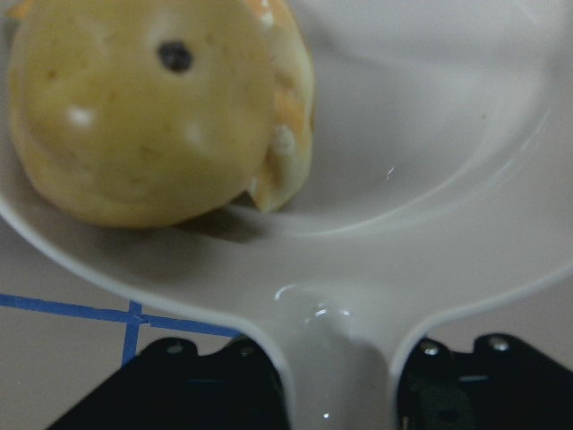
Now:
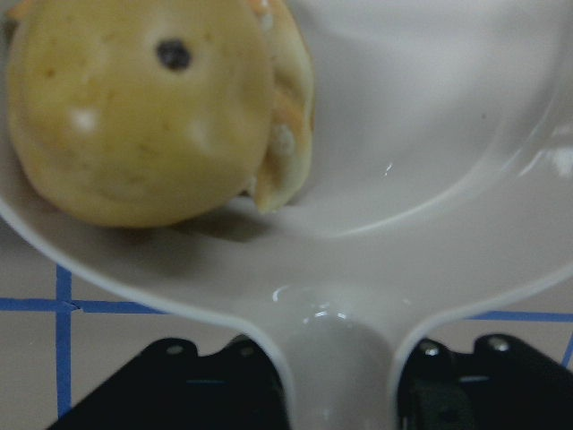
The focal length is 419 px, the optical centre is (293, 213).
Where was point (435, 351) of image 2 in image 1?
on the gripper
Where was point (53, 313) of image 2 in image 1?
[126, 323]
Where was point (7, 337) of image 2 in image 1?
[85, 341]
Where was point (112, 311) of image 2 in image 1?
[176, 327]
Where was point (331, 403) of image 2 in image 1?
moved
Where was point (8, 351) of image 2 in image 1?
[84, 355]
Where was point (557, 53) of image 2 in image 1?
out of view
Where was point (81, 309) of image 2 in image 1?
[150, 323]
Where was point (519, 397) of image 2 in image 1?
on the gripper
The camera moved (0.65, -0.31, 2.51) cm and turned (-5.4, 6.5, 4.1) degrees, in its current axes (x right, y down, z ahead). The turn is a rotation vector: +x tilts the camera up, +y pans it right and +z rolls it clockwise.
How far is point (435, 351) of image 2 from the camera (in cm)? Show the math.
Match in image 1: it moves with the camera, so can't triangulate
Depth by eye ≈ 11.0 cm
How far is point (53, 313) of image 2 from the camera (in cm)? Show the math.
Match in image 1: (126, 323)
Lens distortion: small
Without the rotation = (126, 323) rotated by (5.4, -6.5, -4.1) degrees = (80, 300)
Shift in x = 80 - 53 = 27 px
Pixels from centre = 80 - 293 = -213 px
Depth = (focal length × move right - pixels from centre × move ahead) / shift = (419 × 0.65 - (-213) × 2.51) / 27 = (272.35 - (-534.63)) / 27 = 806.98 / 27 = 29.9 cm
